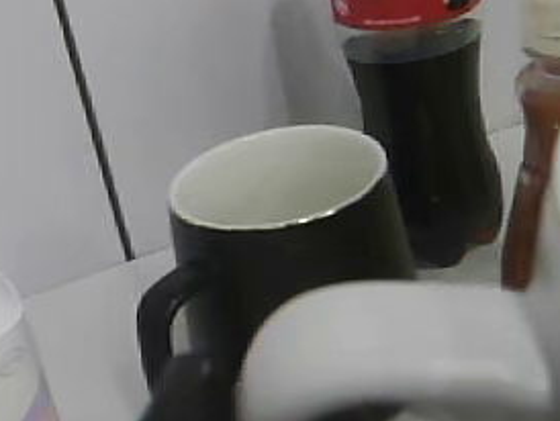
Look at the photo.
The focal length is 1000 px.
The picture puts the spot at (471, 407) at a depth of 9.3 centimeters.
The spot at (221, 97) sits 49.4 centimeters from the camera.
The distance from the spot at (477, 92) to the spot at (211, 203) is 13.2 centimeters.
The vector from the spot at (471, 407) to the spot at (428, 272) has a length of 35.9 centimeters.
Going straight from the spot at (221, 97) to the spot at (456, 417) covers 40.9 centimeters.
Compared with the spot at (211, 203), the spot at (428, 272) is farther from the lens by 7.4 centimeters.
